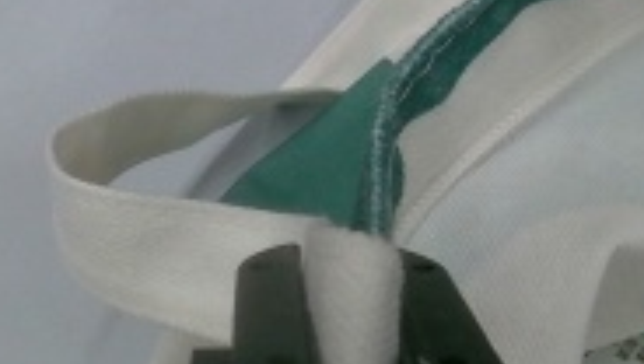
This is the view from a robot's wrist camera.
The surface at column 372, row 12 is at a depth of 25 cm.
The surface at column 176, row 43 is at a depth of 25 cm.
The surface at column 194, row 75 is at a depth of 25 cm.
The surface at column 1, row 260 is at a depth of 22 cm.
